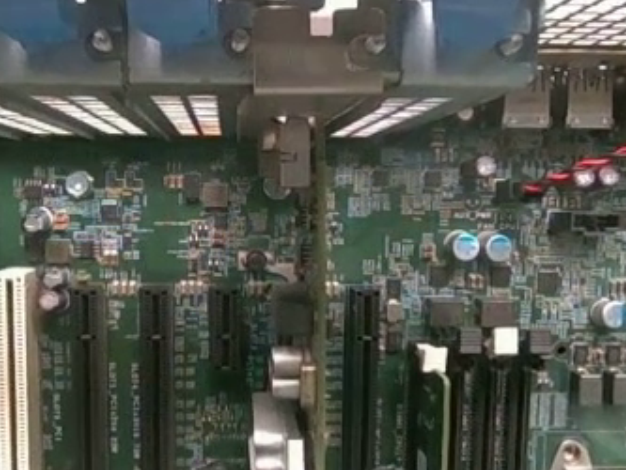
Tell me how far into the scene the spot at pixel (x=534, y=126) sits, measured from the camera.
21.7cm
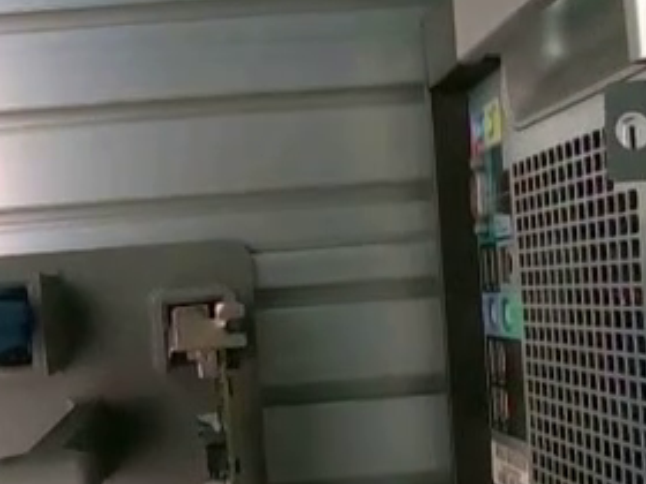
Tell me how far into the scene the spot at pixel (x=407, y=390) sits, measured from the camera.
37.4cm
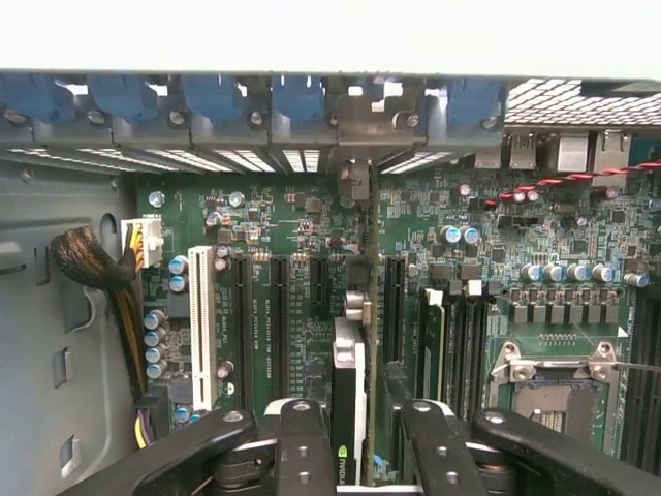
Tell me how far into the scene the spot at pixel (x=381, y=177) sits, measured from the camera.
21.7cm
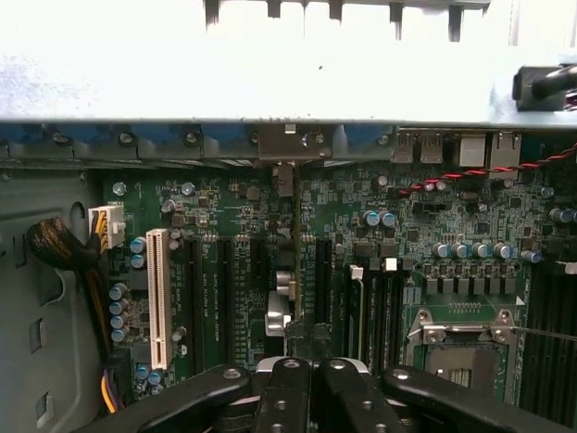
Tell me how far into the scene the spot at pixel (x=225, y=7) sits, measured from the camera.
23.3cm
